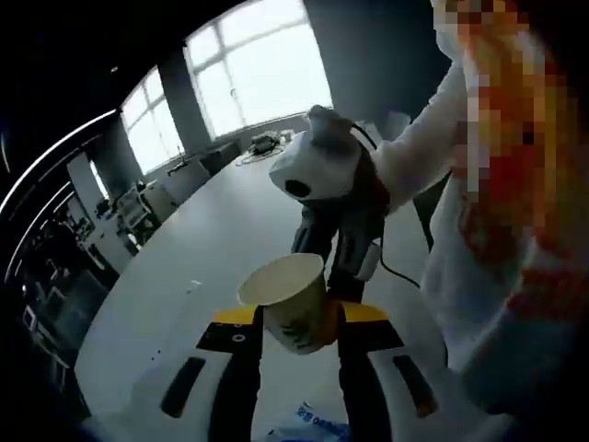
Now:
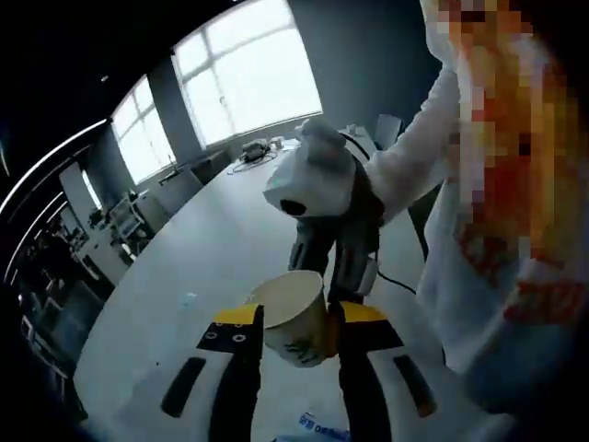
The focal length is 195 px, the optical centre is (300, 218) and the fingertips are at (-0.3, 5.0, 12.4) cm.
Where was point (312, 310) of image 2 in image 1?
[311, 293]
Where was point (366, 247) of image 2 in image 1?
[367, 237]
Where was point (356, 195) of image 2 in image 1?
[358, 179]
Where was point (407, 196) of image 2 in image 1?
[413, 187]
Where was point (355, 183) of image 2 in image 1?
[359, 166]
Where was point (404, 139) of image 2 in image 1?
[411, 129]
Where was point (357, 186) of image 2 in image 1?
[360, 169]
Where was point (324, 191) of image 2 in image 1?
[328, 172]
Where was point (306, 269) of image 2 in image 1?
[307, 252]
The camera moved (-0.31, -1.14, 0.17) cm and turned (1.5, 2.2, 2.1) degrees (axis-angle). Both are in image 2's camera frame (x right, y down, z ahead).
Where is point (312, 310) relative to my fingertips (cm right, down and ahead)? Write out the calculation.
Same point in image 1: (311, 293)
Lens distortion: too large to triangulate
Estimated depth ≈ 13.1 cm
Right of the camera ≈ 0.9 cm
Down from the camera ≈ 6.7 cm
From the fingertips = (right, down, depth) - fingertips = (0.9, 6.7, 13.1) - (-0.3, 5.0, 12.4) = (1.2, 1.7, 0.7) cm
If I closed now, would that point be between the fingertips? maybe
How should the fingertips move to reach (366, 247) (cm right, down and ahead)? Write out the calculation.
Same point in image 1: (367, 237)
Lens distortion: small
Without the rotation = (367, 237) rotated by (-1.5, -2.2, -2.1) degrees = (360, 240)
Shift in y = 240 - 247 = -7 px, too small to triangulate
Estimated depth ≈ 15.0 cm
Right of the camera ≈ 5.4 cm
Down from the camera ≈ 2.3 cm
From the fingertips = (right, down, depth) - fingertips = (5.4, 2.3, 15.0) - (-0.3, 5.0, 12.4) = (5.7, -2.7, 2.6) cm
If I closed now, would that point be between the fingertips? no
